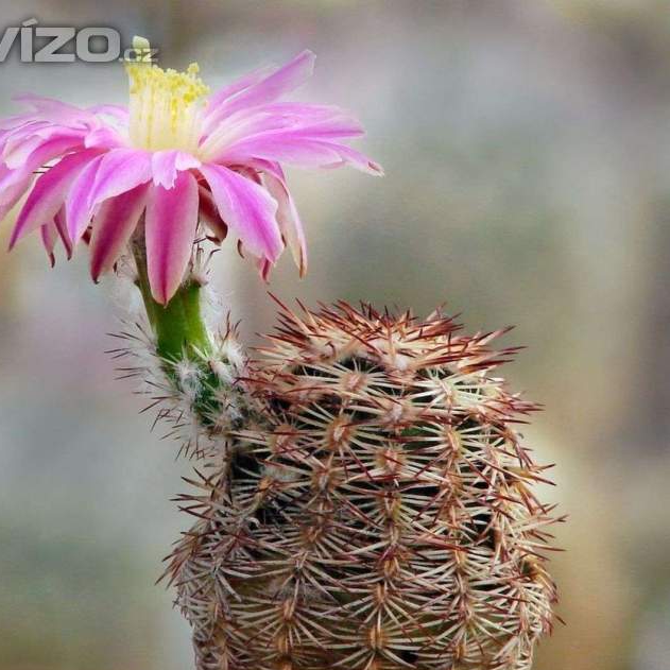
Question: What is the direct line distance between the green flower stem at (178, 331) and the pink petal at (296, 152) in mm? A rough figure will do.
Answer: Best guess: 32 millimeters.

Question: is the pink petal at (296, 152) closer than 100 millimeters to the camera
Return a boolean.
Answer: False

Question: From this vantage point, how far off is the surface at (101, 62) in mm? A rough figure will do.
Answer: Roughly 309 millimeters.

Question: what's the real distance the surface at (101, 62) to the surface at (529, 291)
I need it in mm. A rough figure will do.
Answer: Around 86 millimeters, point to point.

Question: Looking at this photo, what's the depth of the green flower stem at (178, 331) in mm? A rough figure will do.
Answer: It's roughly 273 millimeters from the lens.

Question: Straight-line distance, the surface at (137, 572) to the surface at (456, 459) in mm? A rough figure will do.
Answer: They're about 93 millimeters apart.

